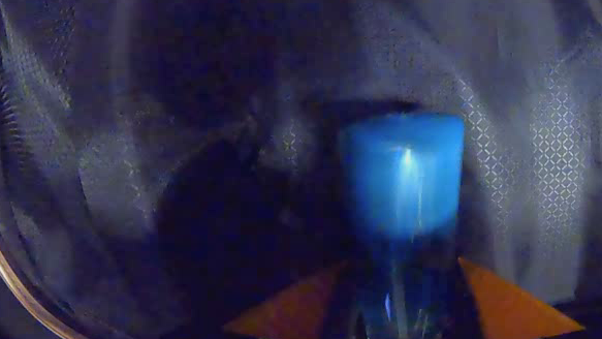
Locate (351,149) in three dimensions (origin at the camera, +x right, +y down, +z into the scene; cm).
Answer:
(1.6, -0.7, 10.3)

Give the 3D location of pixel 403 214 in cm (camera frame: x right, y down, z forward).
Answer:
(3.1, 1.7, 10.2)

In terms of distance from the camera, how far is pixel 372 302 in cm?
12.1

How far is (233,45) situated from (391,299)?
148 millimetres

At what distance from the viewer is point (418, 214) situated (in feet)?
0.334

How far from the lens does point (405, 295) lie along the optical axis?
0.113 meters

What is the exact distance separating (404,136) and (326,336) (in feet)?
0.244

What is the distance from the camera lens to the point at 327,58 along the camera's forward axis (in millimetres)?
145

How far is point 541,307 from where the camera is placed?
84mm

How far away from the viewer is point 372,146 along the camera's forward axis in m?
0.098

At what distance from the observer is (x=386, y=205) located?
10.3 centimetres

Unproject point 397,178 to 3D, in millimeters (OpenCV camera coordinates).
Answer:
(29, 3, 98)

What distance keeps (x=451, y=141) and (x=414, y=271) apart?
0.178 feet

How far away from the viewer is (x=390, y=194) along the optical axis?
101mm

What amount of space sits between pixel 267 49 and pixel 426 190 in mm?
107

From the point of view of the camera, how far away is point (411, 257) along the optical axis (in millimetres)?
108

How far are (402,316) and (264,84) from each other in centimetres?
13.1
